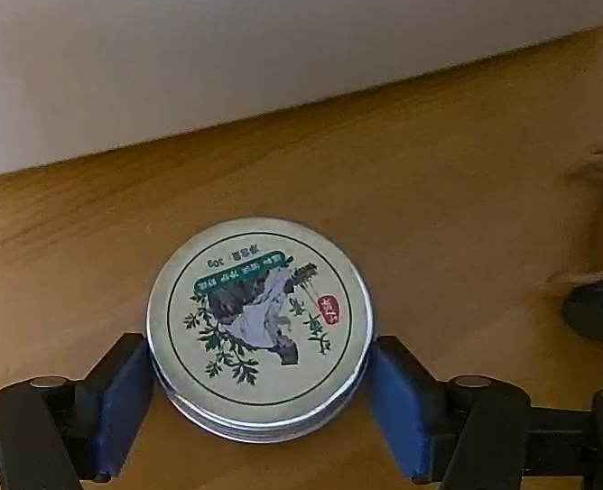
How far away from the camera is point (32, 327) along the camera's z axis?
0.18 meters

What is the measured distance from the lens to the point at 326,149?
8.00 inches

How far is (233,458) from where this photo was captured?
0.17 meters

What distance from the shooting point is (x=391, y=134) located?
207 millimetres

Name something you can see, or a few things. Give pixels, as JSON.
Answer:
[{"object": "round metal tin", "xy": [259, 325]}]

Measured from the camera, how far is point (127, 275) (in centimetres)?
18.5

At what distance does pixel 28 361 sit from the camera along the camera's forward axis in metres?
0.17

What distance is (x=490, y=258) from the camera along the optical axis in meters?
0.20

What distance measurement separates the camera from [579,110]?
0.22m
